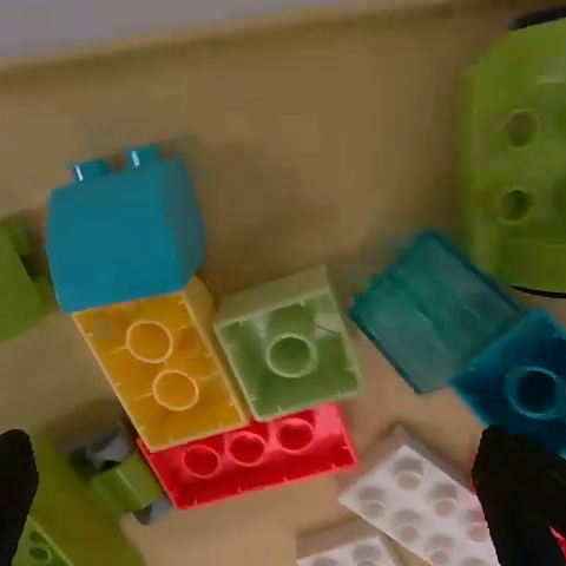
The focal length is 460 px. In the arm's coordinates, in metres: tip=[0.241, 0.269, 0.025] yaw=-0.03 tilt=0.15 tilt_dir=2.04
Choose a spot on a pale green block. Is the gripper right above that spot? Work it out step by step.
Pale green block: at (291, 347)
Where the gripper would land: (265, 369)
Error right in the image ≈ 0.007 m
Error up in the image ≈ 0.005 m
Image right, in the arm's axes = (cos(yaw), sin(yaw)) = (cos(-0.03), sin(-0.03)) = (1.000, -0.030)
Image up, in the arm's axes = (-sin(yaw), cos(yaw)) = (0.030, 1.000)
Move = error right · image right + error up · image up = 0.007 · (1.000, -0.030) + 0.005 · (0.030, 1.000) = (0.007, 0.005) m
New position = tip + move = (0.241, 0.269) + (0.007, 0.005) = (0.248, 0.274) m
Length of the move = √(0.007² + 0.005²) = 0.009 m
Lined up (within 0.02 m)? 0.009 < 0.02, so yes
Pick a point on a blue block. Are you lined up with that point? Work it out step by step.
Blue block: at (120, 236)
Where the gripper would land: (265, 369)
Error right in the image ≈ -0.035 m
Error up in the image ≈ 0.039 m
Image right, in the arm's axes = (cos(yaw), sin(yaw)) = (cos(-0.03), sin(-0.03)) = (1.000, -0.030)
Image up, in the arm's axes = (-sin(yaw), cos(yaw)) = (0.030, 1.000)
Move = error right · image right + error up · image up = -0.035 · (1.000, -0.030) + 0.039 · (0.030, 1.000) = (-0.034, 0.040) m
New position = tip + move = (0.241, 0.269) + (-0.034, 0.040) = (0.207, 0.309) m
Length of the move = √((-0.034)² + 0.040²) = 0.052 m
Lined up (within 0.02 m)? 0.052 ≥ 0.02, so no
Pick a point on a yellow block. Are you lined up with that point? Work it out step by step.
Yellow block: at (151, 360)
Where the gripper would land: (265, 369)
Error right in the image ≈ -0.032 m
Error up in the image ≈ 0.003 m
Image right, in the arm's axes = (cos(yaw), sin(yaw)) = (cos(-0.03), sin(-0.03)) = (1.000, -0.030)
Image up, in the arm's axes = (-sin(yaw), cos(yaw)) = (0.030, 1.000)
Move = error right · image right + error up · image up = -0.032 · (1.000, -0.030) + 0.003 · (0.030, 1.000) = (-0.032, 0.004) m
New position = tip + move = (0.241, 0.269) + (-0.032, 0.004) = (0.209, 0.273) m
Length of the move = √((-0.032)² + 0.004²) = 0.032 m
Lined up (within 0.02 m)? 0.032 ≥ 0.02, so no
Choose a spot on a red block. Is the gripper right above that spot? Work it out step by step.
Red block: at (250, 453)
Where the gripper would land: (265, 369)
Error right in the image ≈ -0.006 m
Error up in the image ≈ -0.039 m
Image right, in the arm's axes = (cos(yaw), sin(yaw)) = (cos(-0.03), sin(-0.03)) = (1.000, -0.030)
Image up, in the arm's axes = (-sin(yaw), cos(yaw)) = (0.030, 1.000)
Move = error right · image right + error up · image up = -0.006 · (1.000, -0.030) + (-0.039) · (0.030, 1.000) = (-0.007, -0.039) m
New position = tip + move = (0.241, 0.269) + (-0.007, -0.039) = (0.234, 0.230) m
Length of the move = √((-0.007)² + (-0.039)²) = 0.040 m
Lined up (within 0.02 m)? 0.040 ≥ 0.02, so no
